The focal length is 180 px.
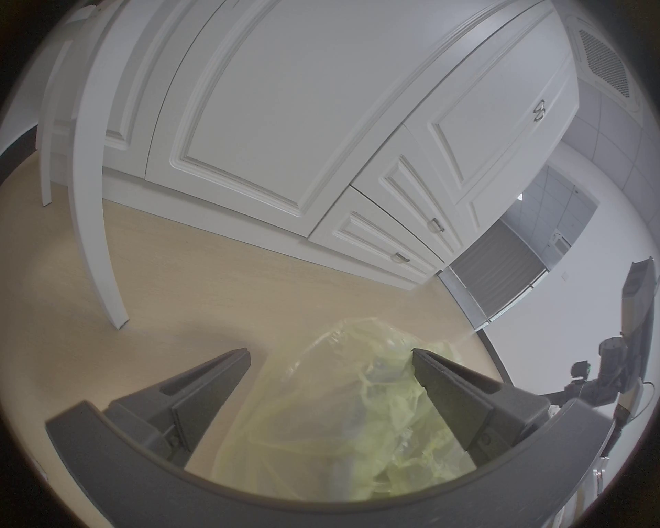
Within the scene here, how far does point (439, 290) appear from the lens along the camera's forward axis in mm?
1653

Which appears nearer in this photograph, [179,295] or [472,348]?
[179,295]

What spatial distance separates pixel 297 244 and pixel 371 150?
30.5 cm

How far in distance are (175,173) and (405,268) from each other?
83.8 cm

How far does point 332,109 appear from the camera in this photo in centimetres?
25.8

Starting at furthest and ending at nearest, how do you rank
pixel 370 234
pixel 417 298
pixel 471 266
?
pixel 471 266, pixel 417 298, pixel 370 234

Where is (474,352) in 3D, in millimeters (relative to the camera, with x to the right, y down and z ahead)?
(1219, 735, 1129)

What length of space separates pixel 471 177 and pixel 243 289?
75.0 cm

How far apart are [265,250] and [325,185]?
23.4 cm

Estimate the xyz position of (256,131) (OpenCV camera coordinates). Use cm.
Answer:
(-12.8, -23.4, 25.3)

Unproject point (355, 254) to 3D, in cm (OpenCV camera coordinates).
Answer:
(8.8, -3.5, 58.9)

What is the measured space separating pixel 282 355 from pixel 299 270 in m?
0.256

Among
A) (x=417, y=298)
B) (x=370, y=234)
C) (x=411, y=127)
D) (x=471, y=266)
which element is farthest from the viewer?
(x=471, y=266)

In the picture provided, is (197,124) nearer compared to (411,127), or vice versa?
(197,124)

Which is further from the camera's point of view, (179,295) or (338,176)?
(338,176)

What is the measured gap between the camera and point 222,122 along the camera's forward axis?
0.220m

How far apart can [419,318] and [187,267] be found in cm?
94.8

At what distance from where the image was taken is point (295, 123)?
0.262 meters

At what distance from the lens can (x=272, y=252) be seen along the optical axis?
19.04 inches

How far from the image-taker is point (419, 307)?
93.8 centimetres

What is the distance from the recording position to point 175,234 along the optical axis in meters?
0.307

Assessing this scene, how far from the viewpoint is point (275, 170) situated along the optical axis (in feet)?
1.048

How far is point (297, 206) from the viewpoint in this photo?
0.399 meters
